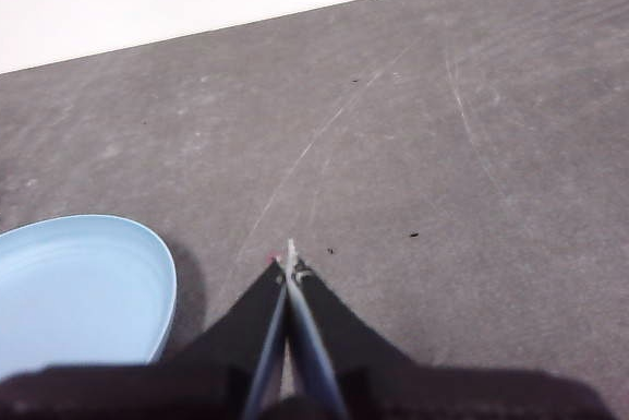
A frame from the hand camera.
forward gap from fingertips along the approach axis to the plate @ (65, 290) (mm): 154
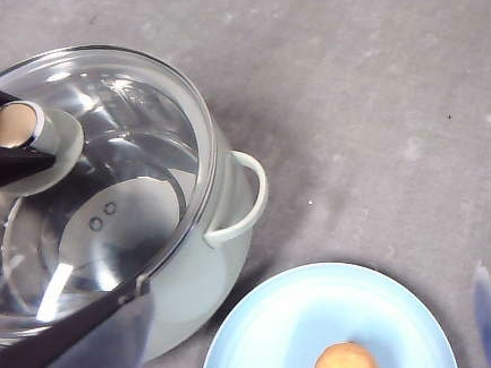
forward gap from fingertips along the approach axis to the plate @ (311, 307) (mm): 254
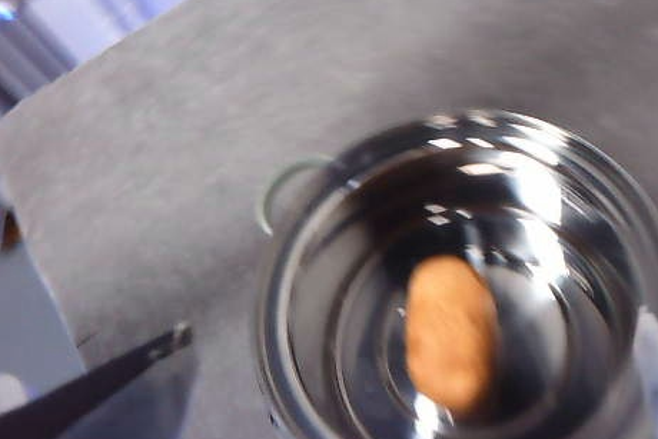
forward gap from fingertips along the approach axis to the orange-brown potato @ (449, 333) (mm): 210
